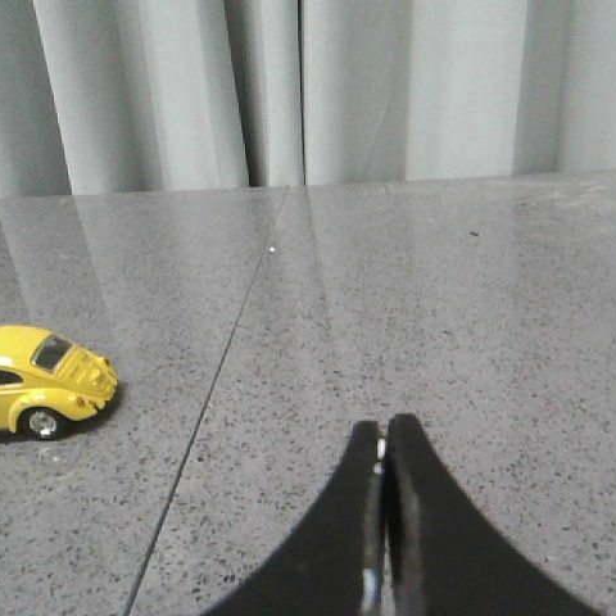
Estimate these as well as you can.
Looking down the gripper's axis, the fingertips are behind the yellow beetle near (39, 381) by 14 cm.
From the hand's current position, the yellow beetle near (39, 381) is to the left.
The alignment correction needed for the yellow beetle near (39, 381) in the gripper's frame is 15 cm left and 6 cm down.
